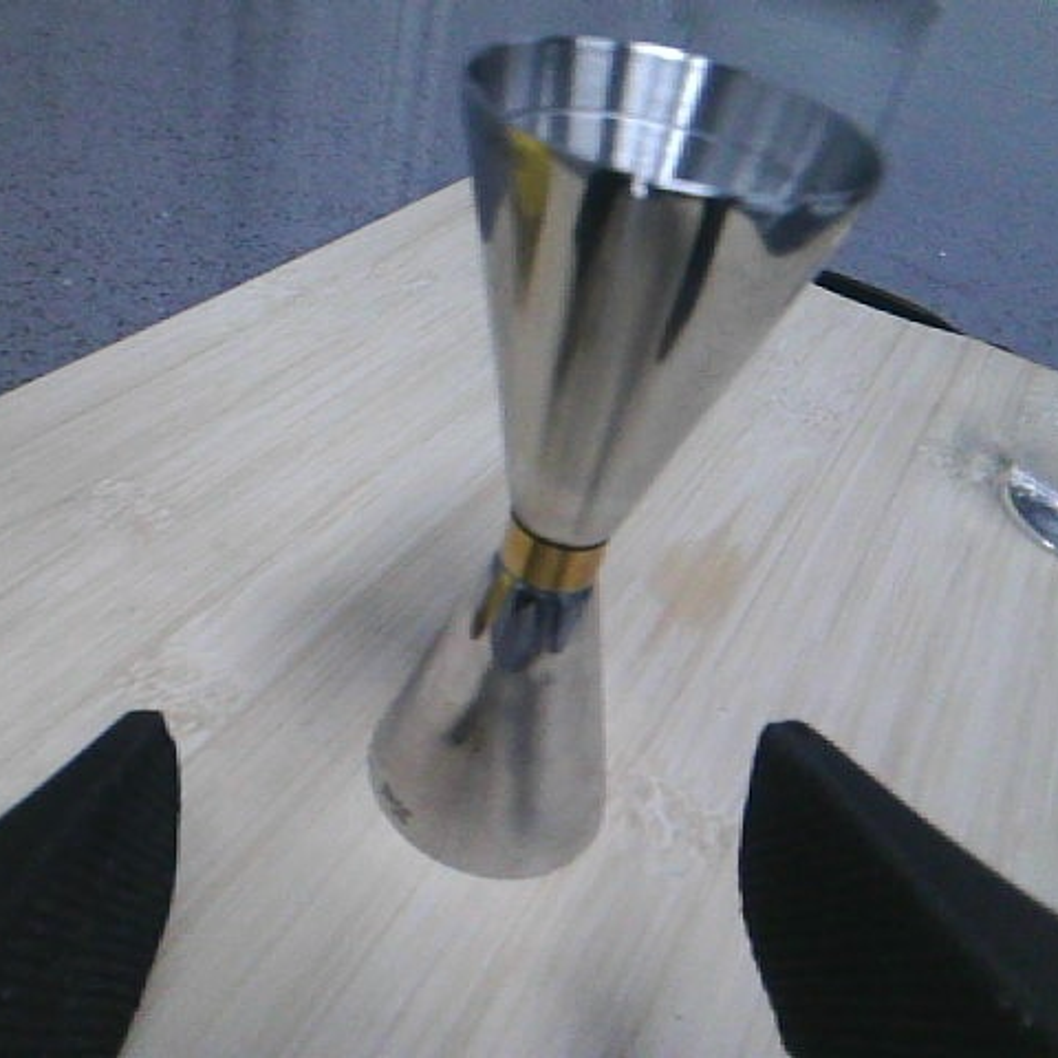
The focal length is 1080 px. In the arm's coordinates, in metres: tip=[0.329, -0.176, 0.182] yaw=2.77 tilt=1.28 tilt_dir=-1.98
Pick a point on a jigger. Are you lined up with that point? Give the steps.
Jigger: at (662, 197)
Spot straight below the gripper: (404, 1041)
Offset right in the image: about 0.009 m
Offset up in the image: about 0.024 m
Image right, in the arm's axes = (cos(yaw), sin(yaw)) = (cos(2.77), sin(2.77)) = (-0.932, 0.363)
Image up, in the arm's axes = (-sin(yaw), cos(yaw)) = (-0.363, -0.932)
Move = offset right * image right + offset up * image up = 0.009 * (-0.932, 0.363) + 0.024 * (-0.363, -0.932) = (-0.017, -0.019) m
New position = tip + move = (0.329, -0.176) + (-0.017, -0.019) = (0.312, -0.195) m
Length of the move = sqrt((-0.017)^2 + (-0.019)^2) = 0.025 m
Lined up (within 0.02 m)? 0.025 >= 0.02, so no
